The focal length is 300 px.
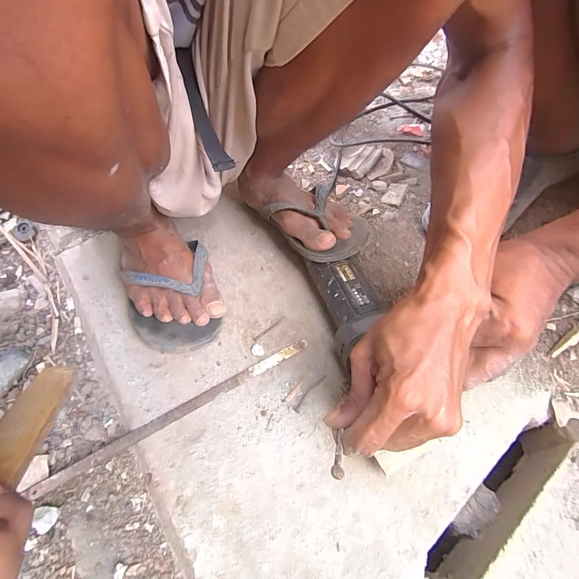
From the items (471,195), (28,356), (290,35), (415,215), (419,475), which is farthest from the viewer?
(415,215)

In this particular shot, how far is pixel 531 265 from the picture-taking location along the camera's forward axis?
0.831ft

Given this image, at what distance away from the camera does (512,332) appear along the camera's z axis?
0.786 feet

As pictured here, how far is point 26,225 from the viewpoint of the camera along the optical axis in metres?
0.51

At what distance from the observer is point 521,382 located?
0.34 m

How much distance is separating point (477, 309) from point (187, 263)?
0.32m

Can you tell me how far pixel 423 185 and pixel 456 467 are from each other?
42.0 cm

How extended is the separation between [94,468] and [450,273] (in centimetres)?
37.1

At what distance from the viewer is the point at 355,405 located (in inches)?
9.05

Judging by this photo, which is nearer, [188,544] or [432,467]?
[188,544]

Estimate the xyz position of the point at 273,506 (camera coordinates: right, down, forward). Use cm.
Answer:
(-1.5, 19.2, 27.6)

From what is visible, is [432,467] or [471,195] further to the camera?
[432,467]

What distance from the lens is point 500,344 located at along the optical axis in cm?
25.3

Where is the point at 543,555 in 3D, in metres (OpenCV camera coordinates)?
(0.202, 0.212, 0.264)

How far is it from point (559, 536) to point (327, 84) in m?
0.40

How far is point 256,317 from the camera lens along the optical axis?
1.289 ft

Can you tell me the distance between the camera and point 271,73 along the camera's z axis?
219mm

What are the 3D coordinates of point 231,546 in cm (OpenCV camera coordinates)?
(-5.0, 21.5, 26.0)

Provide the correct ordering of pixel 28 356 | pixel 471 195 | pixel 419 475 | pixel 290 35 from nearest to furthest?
pixel 290 35, pixel 471 195, pixel 419 475, pixel 28 356

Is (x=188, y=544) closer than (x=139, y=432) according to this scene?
Yes

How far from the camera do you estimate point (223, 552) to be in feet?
0.85

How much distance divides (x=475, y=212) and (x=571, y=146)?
32.1 centimetres

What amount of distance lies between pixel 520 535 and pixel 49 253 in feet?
2.25
